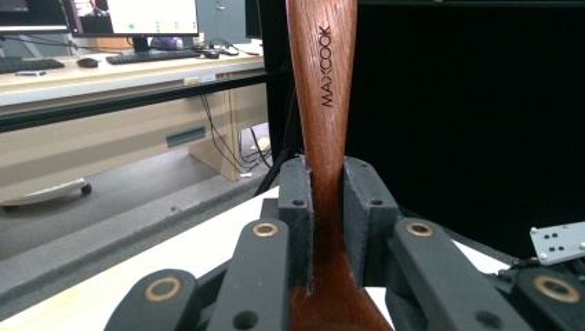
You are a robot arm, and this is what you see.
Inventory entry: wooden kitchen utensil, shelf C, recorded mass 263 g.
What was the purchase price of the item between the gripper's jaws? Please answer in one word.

Unknown

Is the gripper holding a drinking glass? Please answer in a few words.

No, it is not.

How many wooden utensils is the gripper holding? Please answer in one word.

One

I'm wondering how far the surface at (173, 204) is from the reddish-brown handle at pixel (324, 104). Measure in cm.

167.0

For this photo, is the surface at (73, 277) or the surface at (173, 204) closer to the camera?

surface at (73, 277)

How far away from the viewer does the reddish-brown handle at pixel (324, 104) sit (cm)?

9.2

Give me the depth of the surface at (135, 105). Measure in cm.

100.0

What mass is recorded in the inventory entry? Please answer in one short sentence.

The recorded mass is 263 g.

